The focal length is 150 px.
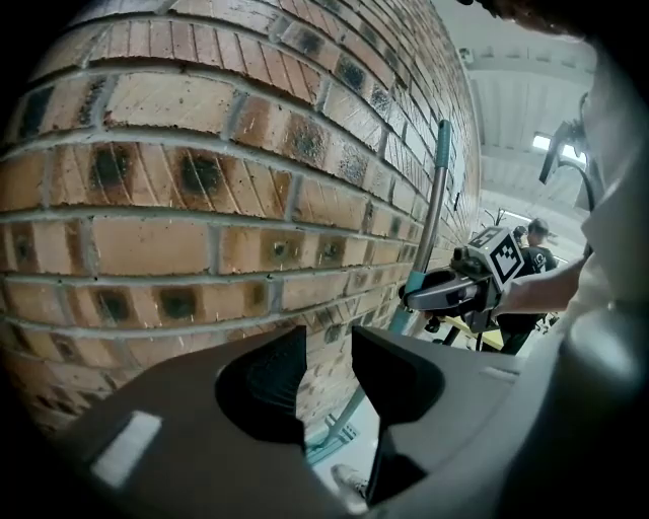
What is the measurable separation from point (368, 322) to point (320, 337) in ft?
0.569

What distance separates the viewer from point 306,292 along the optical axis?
0.207 m

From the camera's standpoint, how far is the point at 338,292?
0.252m

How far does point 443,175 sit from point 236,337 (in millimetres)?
341

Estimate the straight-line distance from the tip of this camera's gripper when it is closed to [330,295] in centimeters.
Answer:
13.2

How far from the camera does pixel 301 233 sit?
17.2 centimetres

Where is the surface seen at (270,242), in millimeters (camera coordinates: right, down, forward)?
(-58, -13, 152)

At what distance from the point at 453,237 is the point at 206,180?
4.335 ft

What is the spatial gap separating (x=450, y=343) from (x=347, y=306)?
53.43 inches

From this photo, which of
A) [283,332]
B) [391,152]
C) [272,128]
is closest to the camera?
[283,332]

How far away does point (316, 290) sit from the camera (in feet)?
0.716

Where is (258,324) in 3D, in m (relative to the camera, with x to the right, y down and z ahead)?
(-0.087, 0.088, 0.175)

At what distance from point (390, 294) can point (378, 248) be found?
0.200 meters

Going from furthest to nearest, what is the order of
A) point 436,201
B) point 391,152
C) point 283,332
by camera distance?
point 391,152
point 436,201
point 283,332

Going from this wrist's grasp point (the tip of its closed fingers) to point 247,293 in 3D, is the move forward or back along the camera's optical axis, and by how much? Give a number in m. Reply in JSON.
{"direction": "forward", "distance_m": 0.044}

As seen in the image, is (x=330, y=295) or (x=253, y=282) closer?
(x=253, y=282)

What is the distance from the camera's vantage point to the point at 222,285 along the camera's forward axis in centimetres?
13.4

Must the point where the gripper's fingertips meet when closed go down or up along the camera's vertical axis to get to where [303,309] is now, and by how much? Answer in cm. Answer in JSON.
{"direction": "down", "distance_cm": 2.6}

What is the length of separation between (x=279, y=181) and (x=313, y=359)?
12.92 inches

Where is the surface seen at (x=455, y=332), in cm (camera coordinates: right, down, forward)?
(103.8, 62.4, 93.4)

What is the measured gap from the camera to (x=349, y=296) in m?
0.278

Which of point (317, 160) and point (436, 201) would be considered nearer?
point (317, 160)

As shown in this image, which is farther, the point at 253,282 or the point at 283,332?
the point at 253,282

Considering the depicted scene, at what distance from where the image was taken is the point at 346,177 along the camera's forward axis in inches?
7.15

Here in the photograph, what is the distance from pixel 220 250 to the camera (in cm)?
12.3

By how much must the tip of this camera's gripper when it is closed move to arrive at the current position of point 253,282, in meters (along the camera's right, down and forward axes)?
(-0.087, -0.025, 0.044)

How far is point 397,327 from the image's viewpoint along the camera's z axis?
215 mm
